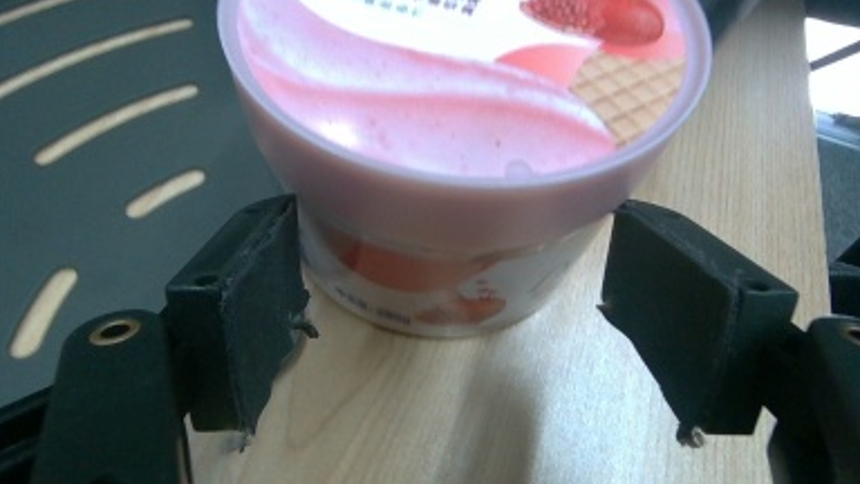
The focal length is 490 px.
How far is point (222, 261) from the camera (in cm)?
7.3
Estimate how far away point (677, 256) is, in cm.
7.9
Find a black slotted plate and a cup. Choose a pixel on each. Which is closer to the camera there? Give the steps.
Black slotted plate: pixel (54, 225), depth ~ 14.4 cm
Cup: pixel (471, 81), depth ~ 7.7 cm
Compare the depths: 7.7 < 14.4
Closer to the camera: cup
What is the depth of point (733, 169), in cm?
17.0
